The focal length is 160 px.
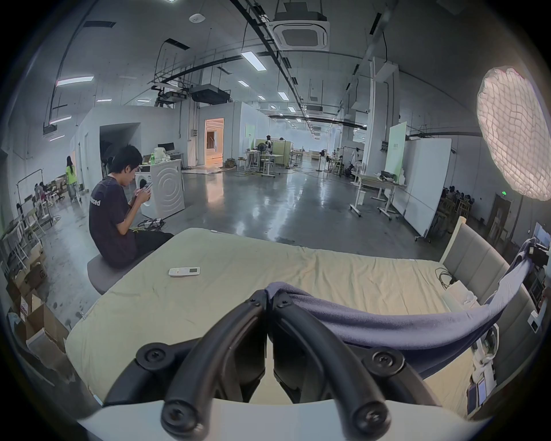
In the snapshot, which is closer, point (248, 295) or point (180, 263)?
point (248, 295)

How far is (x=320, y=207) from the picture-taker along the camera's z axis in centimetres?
314.8

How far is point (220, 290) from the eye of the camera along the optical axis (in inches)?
24.97

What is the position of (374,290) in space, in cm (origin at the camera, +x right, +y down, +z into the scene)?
(48.1, 34.1, 65.7)

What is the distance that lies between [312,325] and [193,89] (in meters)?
7.377

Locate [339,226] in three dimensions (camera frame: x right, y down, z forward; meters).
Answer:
(1.004, 0.080, 2.422)

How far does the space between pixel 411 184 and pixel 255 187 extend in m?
3.744

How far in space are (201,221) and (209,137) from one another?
20.542 feet

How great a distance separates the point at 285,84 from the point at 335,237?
6.714 metres

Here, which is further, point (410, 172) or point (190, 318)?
point (410, 172)

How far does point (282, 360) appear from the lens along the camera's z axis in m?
0.072

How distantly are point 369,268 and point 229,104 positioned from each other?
7.704 m

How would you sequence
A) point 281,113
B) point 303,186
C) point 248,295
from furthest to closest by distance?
point 281,113, point 303,186, point 248,295

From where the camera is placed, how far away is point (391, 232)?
2329 mm

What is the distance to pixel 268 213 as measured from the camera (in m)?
2.669

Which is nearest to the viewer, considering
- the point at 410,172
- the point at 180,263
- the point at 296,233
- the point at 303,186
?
the point at 180,263

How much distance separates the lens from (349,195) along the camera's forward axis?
416.4 centimetres

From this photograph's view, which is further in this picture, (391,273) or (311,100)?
(311,100)

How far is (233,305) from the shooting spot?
574 mm

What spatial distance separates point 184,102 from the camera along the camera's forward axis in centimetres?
515.2

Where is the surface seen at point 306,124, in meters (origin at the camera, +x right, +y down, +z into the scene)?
(1.308, -4.129, 6.097)

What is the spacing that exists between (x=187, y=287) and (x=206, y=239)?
1.356ft

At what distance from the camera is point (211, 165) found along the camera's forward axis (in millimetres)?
6852
